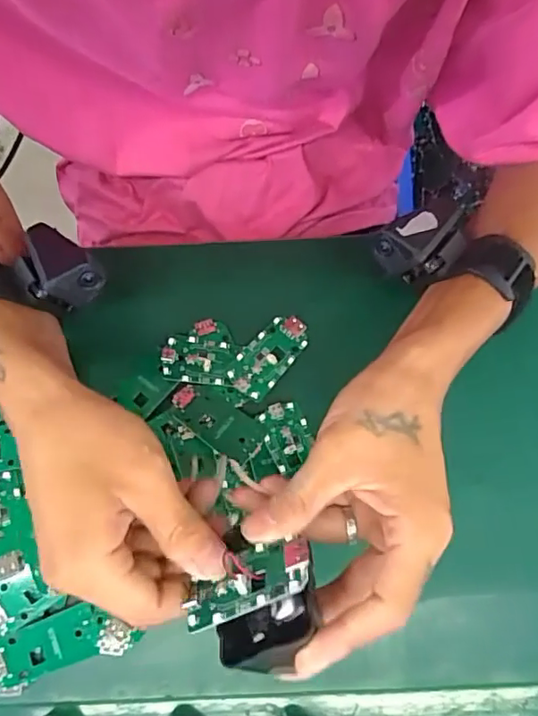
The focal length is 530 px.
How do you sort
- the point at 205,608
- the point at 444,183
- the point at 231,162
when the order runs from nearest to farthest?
1. the point at 205,608
2. the point at 231,162
3. the point at 444,183

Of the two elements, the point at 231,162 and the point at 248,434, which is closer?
the point at 248,434

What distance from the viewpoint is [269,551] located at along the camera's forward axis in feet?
0.807

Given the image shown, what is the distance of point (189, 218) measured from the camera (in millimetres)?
459

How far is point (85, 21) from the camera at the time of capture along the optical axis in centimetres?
27.5

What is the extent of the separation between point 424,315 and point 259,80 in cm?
19.3

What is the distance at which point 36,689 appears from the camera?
31.3cm

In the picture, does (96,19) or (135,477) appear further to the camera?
(96,19)

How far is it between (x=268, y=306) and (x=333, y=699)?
25.3 centimetres

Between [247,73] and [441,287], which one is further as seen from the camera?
[247,73]

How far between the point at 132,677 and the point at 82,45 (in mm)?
365

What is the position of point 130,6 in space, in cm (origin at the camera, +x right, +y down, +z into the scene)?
(-6.7, -17.2, 25.9)

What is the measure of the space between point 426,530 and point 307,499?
5.2 cm

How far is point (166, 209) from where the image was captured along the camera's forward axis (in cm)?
47.2

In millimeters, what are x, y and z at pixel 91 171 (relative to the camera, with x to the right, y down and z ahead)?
(-163, -171, 486)

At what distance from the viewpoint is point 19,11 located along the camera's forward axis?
0.268 metres

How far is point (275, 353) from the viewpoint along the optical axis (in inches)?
14.33

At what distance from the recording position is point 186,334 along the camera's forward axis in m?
0.366

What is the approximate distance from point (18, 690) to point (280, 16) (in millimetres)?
401

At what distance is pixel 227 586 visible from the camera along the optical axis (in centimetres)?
24.0

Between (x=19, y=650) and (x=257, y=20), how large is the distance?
1.232 feet

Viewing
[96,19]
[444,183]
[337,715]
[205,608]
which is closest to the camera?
[205,608]

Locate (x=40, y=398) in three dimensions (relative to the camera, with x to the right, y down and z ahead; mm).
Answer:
(-106, 19, 246)
